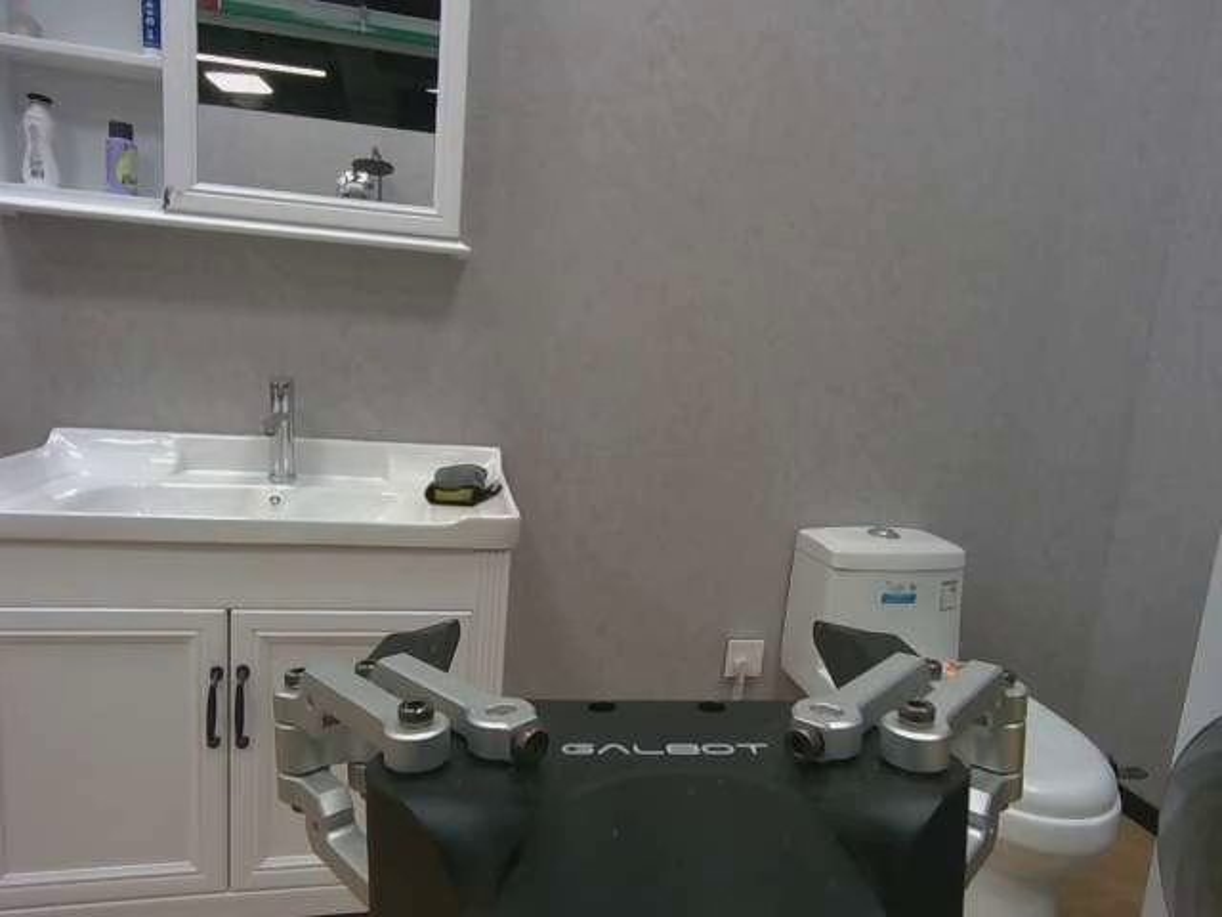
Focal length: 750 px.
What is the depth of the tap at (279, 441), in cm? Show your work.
Actual size ≈ 19.4 cm
Edge pixels: (279, 377), (279, 484)
Size in the image = 484 − 377 = 107 px
Distance = focal length × actual size ÷ size in the image = 750 × 19.4 ÷ 107 = 136.0 cm
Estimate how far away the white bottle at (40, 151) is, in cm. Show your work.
Actual size ≈ 14.4 cm
Edge pixels: (40, 94), (40, 184)
Size in the image = 184 − 94 = 90 px
Distance = focal length × actual size ÷ size in the image = 750 × 14.4 ÷ 90 = 120.0 cm
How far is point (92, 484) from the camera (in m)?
1.216
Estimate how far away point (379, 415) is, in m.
1.435
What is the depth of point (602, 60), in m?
1.406
